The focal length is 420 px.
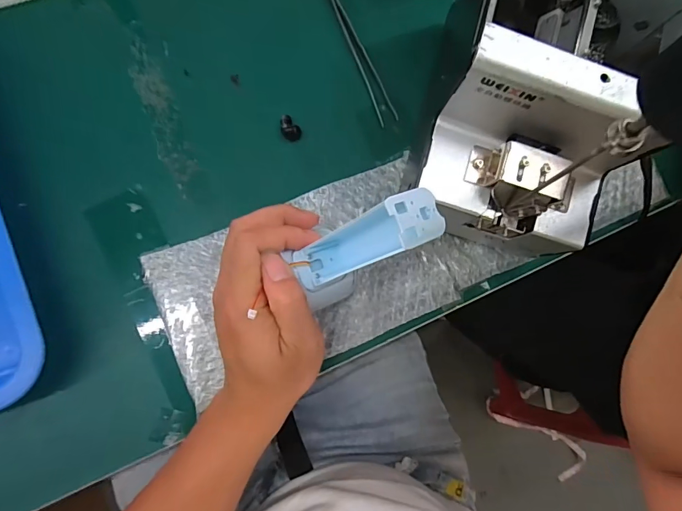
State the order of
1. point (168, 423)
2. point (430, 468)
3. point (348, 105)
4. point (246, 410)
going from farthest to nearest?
point (430, 468) > point (348, 105) > point (168, 423) > point (246, 410)

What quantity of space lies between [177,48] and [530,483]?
3.741 feet

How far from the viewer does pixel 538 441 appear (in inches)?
40.34

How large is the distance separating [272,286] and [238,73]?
196 millimetres

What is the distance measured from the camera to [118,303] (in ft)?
1.067

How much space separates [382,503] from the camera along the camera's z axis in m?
0.315

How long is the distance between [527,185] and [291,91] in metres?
0.207

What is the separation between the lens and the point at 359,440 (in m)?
0.464

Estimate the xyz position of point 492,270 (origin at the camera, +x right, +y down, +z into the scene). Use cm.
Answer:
(12.8, 1.3, 34.4)

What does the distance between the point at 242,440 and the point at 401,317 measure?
14.4 centimetres

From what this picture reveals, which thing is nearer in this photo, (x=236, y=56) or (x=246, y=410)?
(x=246, y=410)

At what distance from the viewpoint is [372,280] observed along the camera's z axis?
332mm

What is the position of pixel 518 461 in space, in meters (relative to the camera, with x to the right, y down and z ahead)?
(0.447, 0.517, 1.014)

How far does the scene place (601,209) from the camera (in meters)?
0.356

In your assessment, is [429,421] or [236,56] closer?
[236,56]

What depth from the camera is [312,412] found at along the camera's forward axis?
49.3 cm

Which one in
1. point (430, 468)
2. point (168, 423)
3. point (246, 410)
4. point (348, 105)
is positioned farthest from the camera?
point (430, 468)

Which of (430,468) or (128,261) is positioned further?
(430,468)

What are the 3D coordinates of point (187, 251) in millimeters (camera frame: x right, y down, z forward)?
(-113, -2, 329)

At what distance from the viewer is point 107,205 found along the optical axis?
33.3cm

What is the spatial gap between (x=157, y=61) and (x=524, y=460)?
3.657ft

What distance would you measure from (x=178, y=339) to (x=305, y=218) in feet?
0.440

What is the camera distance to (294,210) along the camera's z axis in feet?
0.939
